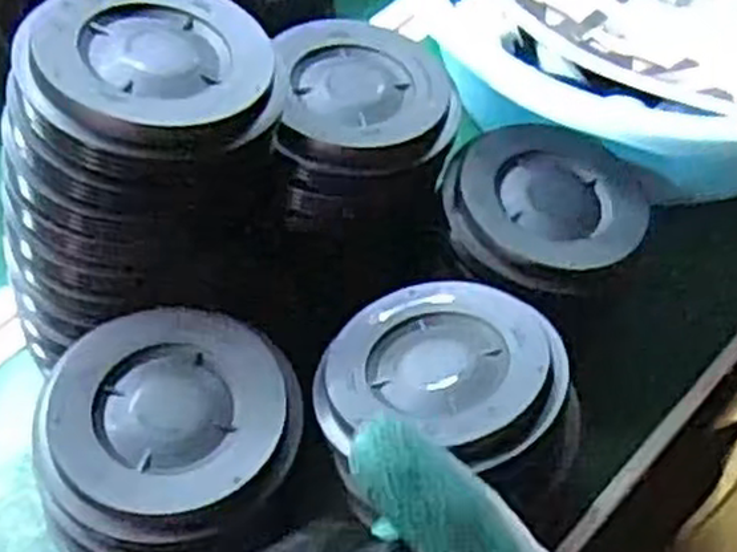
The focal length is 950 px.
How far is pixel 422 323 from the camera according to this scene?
487 mm

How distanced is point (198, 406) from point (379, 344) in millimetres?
93

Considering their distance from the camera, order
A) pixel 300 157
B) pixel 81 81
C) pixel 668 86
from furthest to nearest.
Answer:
pixel 668 86 → pixel 300 157 → pixel 81 81

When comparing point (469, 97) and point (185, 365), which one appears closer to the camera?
point (185, 365)

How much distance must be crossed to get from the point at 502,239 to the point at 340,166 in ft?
0.320

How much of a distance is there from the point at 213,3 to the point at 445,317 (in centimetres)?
19.6

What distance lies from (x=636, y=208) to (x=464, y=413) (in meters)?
0.178

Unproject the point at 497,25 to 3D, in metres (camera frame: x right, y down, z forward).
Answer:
(0.089, -0.173, 0.657)

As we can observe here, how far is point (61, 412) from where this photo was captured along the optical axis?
44.4 cm

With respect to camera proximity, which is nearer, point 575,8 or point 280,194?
point 280,194

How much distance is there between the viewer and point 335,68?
0.549m

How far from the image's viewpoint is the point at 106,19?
0.456 meters

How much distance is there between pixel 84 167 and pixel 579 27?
0.356m

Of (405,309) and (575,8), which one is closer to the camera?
(405,309)

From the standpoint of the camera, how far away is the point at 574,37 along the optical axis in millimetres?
642

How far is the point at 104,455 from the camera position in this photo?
0.438 metres

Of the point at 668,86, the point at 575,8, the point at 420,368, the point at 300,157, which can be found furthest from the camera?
the point at 575,8

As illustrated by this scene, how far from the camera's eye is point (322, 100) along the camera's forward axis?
1.752 ft

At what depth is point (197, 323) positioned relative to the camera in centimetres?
48.5

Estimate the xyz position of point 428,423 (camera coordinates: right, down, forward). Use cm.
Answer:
(2.8, 6.9, 44.1)

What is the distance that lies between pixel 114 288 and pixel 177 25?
0.471 feet

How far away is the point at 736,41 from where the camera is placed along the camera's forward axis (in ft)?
1.973

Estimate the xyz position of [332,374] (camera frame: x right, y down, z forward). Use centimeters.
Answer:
(-1.7, 4.8, 46.8)
